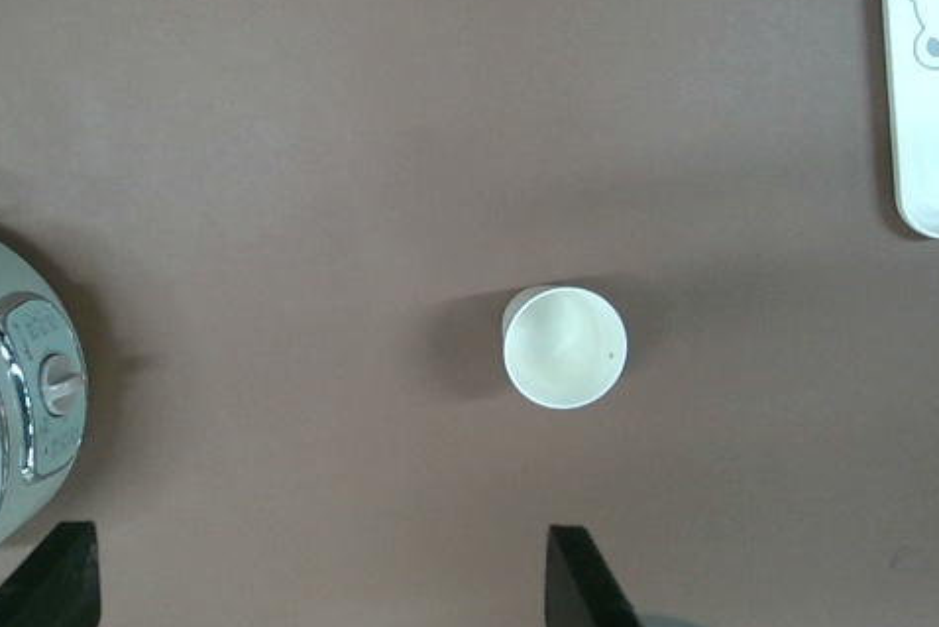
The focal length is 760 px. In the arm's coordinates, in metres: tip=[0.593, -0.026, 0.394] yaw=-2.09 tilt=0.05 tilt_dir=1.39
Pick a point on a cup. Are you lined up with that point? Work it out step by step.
Cup: pixel (562, 329)
Going straight down, the gripper lands at: (379, 306)
Error right in the image ~ 0.128 m
Error up in the image ~ -0.014 m
Image right, in the arm's axes = (cos(yaw), sin(yaw)) = (cos(-2.09), sin(-2.09)) = (-0.496, -0.868)
Image up, in the arm's axes = (-sin(yaw), cos(yaw)) = (0.868, -0.496)
Move = error right * image right + error up * image up = 0.128 * (-0.496, -0.868) + (-0.014) * (0.868, -0.496) = (-0.076, -0.104) m
Target = tip + move = (0.593, -0.026) + (-0.076, -0.104) = (0.517, -0.130) m
Length of the move = sqrt((-0.076)**2 + (-0.104)**2) = 0.129 m
Lined up (within 0.02 m)? 0.129 >= 0.02, so no
